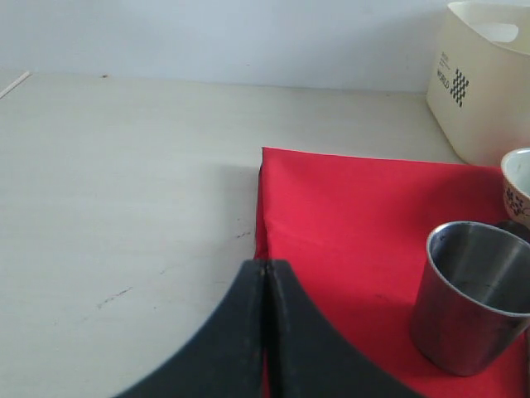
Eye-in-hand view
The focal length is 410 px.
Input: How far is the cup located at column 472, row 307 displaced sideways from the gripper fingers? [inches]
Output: Something like 4.6 in right.
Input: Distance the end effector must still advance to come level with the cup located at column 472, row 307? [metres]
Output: 0.091 m forward.
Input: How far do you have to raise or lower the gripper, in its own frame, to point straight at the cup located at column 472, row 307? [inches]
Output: It's 3.0 in down in the gripper's frame.
